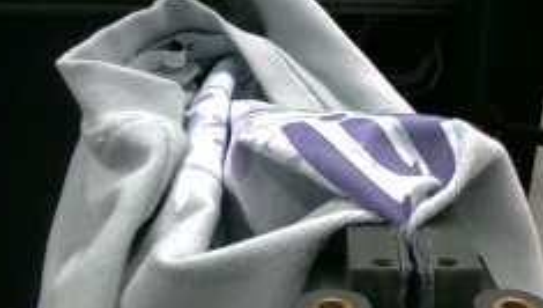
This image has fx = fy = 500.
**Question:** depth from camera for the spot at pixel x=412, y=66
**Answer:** Approximately 57.2 in.

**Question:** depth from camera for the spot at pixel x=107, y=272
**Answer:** Approximately 4.6 in.

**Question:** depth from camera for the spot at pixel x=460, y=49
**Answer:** Approximately 53.8 in.

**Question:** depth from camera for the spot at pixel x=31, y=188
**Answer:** Approximately 41.7 in.

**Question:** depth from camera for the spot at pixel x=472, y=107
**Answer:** Approximately 52.8 in.

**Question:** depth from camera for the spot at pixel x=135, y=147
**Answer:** Approximately 6.0 in.

